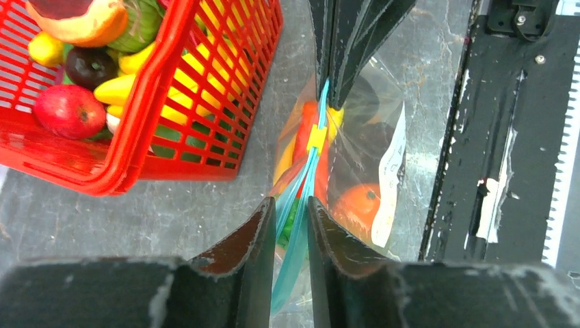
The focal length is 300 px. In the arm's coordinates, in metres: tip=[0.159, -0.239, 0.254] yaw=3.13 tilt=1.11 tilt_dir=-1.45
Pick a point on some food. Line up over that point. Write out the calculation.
Food: at (67, 109)
Spot straight below the gripper: (290, 201)
Gap right in the picture: about -0.342 m
Gap up in the picture: about 0.140 m
Picture right, in the arm's axes = (cos(yaw), sin(yaw)) = (cos(3.13), sin(3.13)) = (-1.000, 0.012)
Picture up, in the arm's axes = (-sin(yaw), cos(yaw)) = (-0.012, -1.000)
Move = gap right * picture right + gap up * picture up = -0.342 * (-1.000, 0.012) + 0.140 * (-0.012, -1.000) = (0.340, -0.144) m
New position = tip + move = (0.159, -0.239) + (0.340, -0.144) = (0.499, -0.383) m
Distance to move = sqrt(0.340^2 + (-0.144)^2) = 0.369 m
Lined up to begin with (within 0.02 m)? 0.369 >= 0.02, so no
